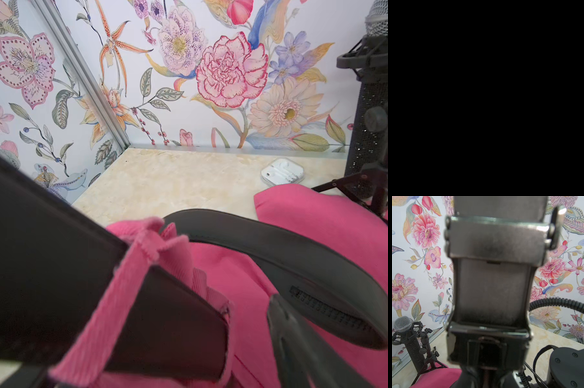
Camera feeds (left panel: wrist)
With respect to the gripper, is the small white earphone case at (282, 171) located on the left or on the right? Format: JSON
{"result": "right"}
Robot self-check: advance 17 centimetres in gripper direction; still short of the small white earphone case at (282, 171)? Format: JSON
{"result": true}
